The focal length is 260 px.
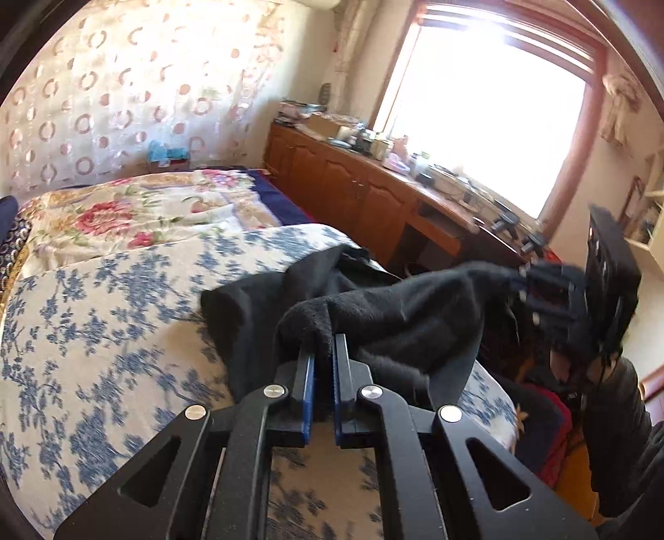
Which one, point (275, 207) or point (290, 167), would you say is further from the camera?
point (290, 167)

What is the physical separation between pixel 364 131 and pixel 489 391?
1761 millimetres

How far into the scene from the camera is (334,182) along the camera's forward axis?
1.51m

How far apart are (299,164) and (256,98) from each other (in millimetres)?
670

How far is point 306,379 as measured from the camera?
0.280 ft

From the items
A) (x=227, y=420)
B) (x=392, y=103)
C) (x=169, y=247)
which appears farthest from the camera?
(x=392, y=103)

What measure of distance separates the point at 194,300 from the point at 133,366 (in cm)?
10.0

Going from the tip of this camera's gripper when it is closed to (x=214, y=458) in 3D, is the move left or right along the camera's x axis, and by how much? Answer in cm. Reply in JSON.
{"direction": "left", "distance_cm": 3.1}

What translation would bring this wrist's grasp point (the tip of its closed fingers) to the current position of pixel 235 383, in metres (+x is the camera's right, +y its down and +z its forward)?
(-0.071, 0.047, 0.052)

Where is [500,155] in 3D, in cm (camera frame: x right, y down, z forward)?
(104.7, -74.1, 112.1)

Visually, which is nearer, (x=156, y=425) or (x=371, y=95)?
(x=156, y=425)

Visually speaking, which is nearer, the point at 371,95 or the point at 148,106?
the point at 148,106

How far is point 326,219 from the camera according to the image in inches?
64.86

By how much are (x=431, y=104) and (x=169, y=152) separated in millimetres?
1807

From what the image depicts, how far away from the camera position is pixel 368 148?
156.8 centimetres

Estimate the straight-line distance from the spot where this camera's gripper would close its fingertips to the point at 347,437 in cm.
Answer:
6.8

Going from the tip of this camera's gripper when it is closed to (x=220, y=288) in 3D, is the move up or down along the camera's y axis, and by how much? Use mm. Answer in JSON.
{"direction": "up", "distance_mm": 27}

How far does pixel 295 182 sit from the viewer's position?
1766 millimetres

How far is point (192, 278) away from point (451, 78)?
186.4 cm

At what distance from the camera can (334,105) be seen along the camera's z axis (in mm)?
1643

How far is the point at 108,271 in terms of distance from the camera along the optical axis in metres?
0.23

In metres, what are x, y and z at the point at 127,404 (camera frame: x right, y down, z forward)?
(-0.160, 0.100, 0.142)

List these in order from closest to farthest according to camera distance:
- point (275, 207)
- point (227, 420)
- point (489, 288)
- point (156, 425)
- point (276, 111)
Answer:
point (227, 420), point (156, 425), point (489, 288), point (275, 207), point (276, 111)

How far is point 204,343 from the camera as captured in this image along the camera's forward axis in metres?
0.21

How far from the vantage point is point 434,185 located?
135.8 cm

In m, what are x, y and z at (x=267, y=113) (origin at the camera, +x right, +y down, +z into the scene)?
(-0.460, -1.339, 1.701)

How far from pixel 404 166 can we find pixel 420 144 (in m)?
0.33
